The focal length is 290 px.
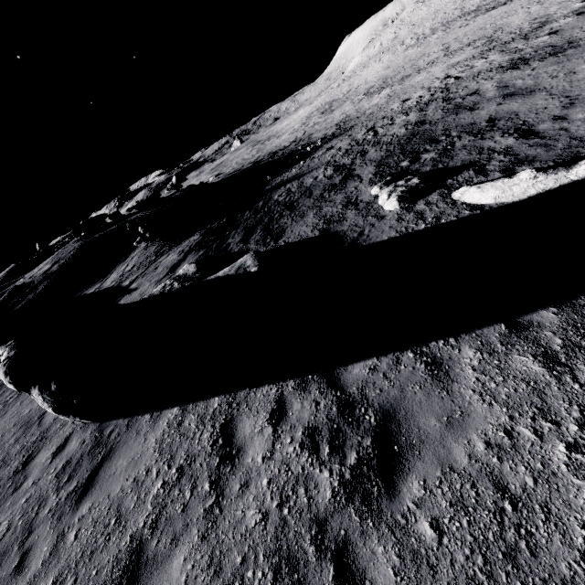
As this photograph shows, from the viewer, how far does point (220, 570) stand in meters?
3.74

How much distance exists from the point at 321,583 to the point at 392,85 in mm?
40634

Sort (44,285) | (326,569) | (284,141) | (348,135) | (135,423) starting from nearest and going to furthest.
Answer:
(326,569)
(135,423)
(44,285)
(348,135)
(284,141)

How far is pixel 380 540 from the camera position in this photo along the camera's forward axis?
3.30m

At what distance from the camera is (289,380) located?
18.5ft

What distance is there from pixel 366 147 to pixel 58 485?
18.8 metres

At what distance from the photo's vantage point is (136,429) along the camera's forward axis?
6.43m

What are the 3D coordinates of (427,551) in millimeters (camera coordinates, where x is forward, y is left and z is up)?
(3078, -1419, -2727)

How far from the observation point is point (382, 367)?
4980 mm

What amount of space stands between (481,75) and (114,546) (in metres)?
25.7

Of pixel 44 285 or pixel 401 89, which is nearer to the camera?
pixel 44 285

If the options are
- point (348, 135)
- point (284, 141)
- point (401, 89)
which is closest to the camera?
point (348, 135)

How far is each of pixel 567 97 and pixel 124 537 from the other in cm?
1707

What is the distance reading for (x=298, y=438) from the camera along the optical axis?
466 centimetres

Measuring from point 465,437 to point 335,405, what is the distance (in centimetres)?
185

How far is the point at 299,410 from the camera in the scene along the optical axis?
16.5ft

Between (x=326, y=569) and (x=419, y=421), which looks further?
(x=419, y=421)

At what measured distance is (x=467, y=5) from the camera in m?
41.0

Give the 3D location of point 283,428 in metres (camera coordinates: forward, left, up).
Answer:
(4.91, 0.15, -2.28)

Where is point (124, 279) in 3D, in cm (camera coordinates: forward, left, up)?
(1577, 905, 71)

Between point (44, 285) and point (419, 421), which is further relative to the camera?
point (44, 285)

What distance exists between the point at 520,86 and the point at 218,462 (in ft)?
60.4

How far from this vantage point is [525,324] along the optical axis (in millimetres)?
4504
